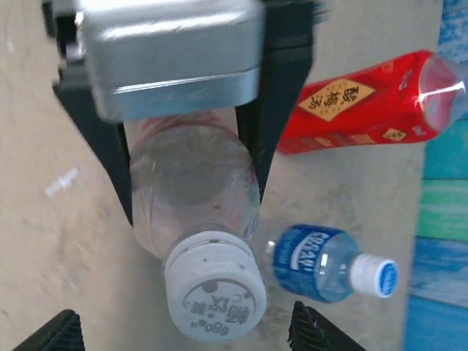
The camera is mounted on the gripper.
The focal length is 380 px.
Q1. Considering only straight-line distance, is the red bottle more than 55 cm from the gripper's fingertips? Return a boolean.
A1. false

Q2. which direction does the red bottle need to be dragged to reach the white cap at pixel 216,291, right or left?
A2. left

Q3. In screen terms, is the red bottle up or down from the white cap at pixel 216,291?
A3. up

